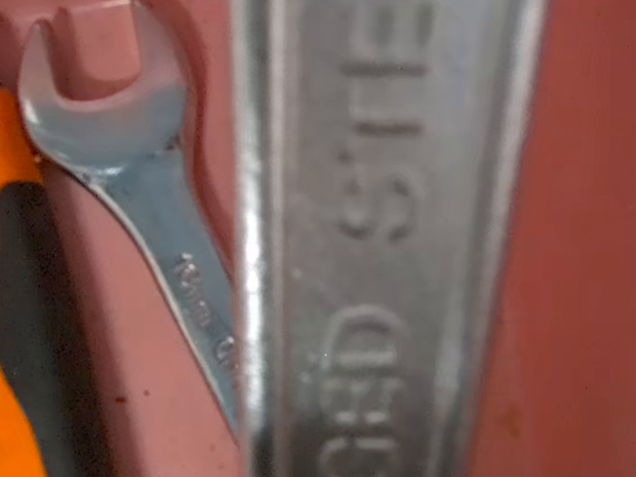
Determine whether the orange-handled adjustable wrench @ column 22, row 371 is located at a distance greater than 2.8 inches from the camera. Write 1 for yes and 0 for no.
1
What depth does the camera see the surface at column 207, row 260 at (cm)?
11.9
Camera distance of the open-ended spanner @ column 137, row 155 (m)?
0.120
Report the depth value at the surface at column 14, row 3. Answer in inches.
5.0
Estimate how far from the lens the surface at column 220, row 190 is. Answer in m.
0.123
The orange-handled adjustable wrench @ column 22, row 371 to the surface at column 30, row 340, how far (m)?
0.005
